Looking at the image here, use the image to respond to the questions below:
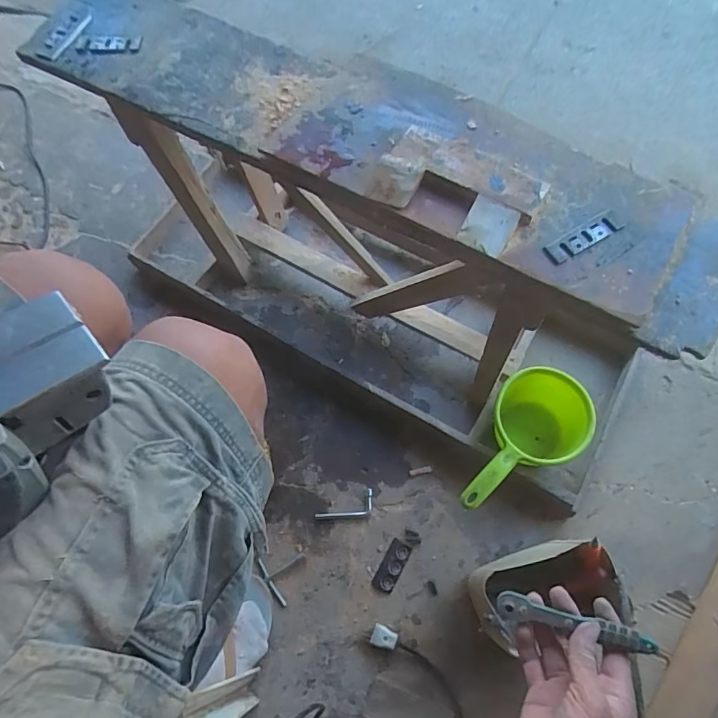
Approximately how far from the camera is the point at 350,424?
0.84 meters

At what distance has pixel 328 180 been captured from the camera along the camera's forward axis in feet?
1.68

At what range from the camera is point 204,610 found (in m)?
0.41

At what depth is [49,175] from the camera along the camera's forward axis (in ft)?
3.86

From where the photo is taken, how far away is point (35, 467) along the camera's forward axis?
0.32 meters

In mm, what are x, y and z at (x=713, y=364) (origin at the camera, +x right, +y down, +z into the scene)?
(652, 11, 837)

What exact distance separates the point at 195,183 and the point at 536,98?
1.14m

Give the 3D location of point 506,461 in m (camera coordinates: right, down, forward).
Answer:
(0.220, 0.153, 0.690)

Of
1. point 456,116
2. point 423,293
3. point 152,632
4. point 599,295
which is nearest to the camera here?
point 152,632

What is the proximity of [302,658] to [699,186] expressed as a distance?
139.5cm

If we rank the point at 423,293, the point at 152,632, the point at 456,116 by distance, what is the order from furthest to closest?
the point at 423,293 → the point at 456,116 → the point at 152,632

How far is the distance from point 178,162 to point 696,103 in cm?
141.4

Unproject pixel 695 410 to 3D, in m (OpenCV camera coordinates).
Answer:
(0.594, 0.092, 0.801)

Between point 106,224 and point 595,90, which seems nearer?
point 106,224

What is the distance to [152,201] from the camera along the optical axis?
3.589 ft

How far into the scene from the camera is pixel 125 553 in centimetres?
33.4

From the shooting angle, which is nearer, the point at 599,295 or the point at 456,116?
the point at 599,295

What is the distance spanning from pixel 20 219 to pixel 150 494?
3.401ft

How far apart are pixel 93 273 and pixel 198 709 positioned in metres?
0.51

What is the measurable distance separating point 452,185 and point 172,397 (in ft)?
1.09

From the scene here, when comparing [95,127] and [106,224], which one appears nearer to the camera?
[106,224]

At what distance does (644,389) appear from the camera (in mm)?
813

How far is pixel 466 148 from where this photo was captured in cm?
51.0
